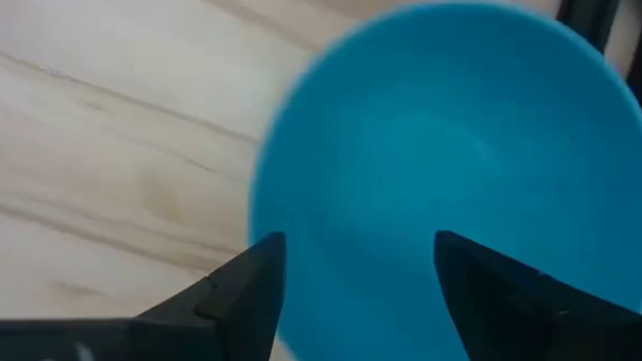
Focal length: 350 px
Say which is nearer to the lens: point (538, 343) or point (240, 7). point (538, 343)
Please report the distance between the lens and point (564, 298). 6.1 cm
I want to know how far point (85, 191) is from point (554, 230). 23.2 cm
